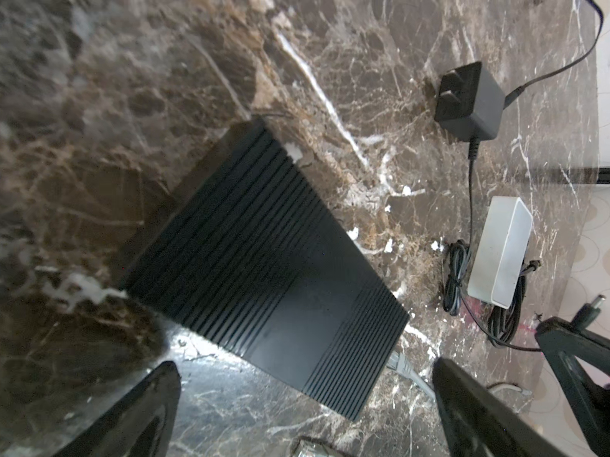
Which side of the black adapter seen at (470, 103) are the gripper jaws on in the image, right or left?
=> Left.
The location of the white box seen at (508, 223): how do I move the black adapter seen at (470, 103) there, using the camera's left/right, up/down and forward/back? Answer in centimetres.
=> Right by 9.2 centimeters; down by 7.4 centimeters; forward by 8.3 centimeters.
